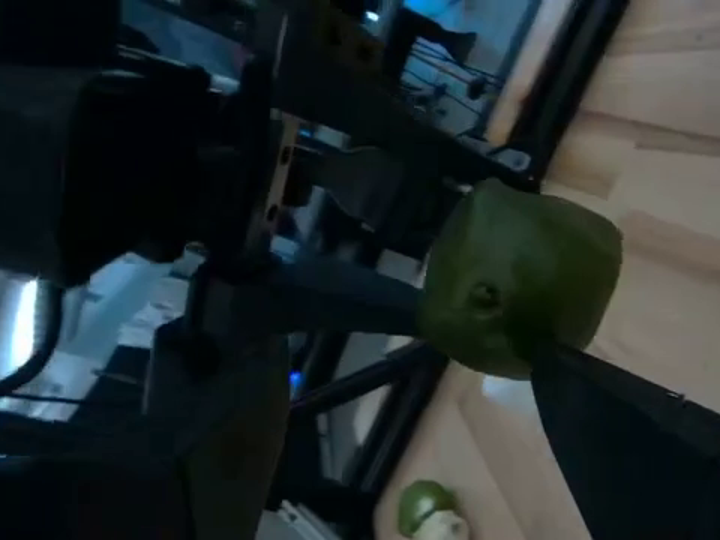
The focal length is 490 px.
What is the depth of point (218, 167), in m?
0.156
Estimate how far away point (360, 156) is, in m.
0.467
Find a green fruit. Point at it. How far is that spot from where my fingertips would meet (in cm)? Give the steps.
Where the fingertips would meet: at (418, 356), depth ≈ 10.9 cm
Green fruit: at (527, 249), depth ≈ 12.0 cm
Forward = object depth − fingertip depth = 12.0 − 10.9 = 1.1 cm
Right of the fingertips ≈ 2.8 cm
Down from the fingertips ≈ -2.4 cm
Total distance = √(forward² + right² + down²) = √(1.1² + 2.8² + (-2.4)²) = 3.8 cm
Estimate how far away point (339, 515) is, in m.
0.562
